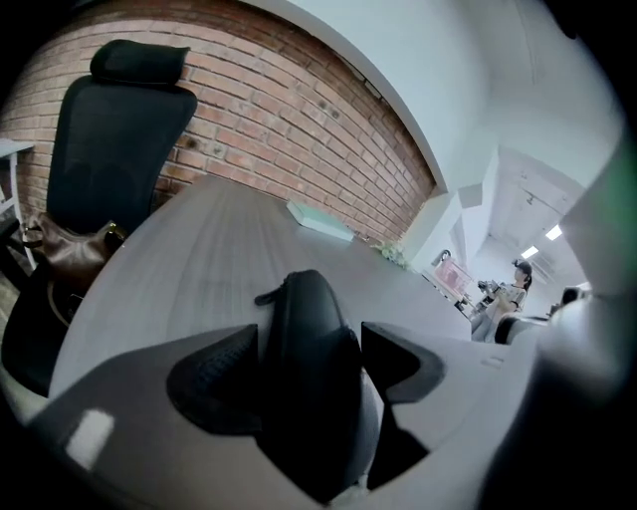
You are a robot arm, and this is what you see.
<question>Let me know whether point [177, 217] is farther from the camera than 30 centimetres.</question>
<answer>no</answer>
<question>How long would a straight line from point [443, 272] to point [325, 184] be in centimeters? Number only.</question>
<answer>206.1</answer>
<question>Distance of point [251, 161] from the lens in centimeters? Number only.</question>
<answer>50.1</answer>
<question>How far is point [234, 260] from where the picture was taken in centimeters? Number only.</question>
<answer>18.4</answer>
<question>depth of point [443, 272]
Measure in centimeters. Number only.</question>
<answer>168.0</answer>
<question>checking depth order, point [272, 325] or point [325, 184] nearer the camera?</question>
<answer>point [272, 325]</answer>
<question>Between point [177, 217] and point [251, 161], what's the distance in centimeters? Number only.</question>
<answer>43.1</answer>
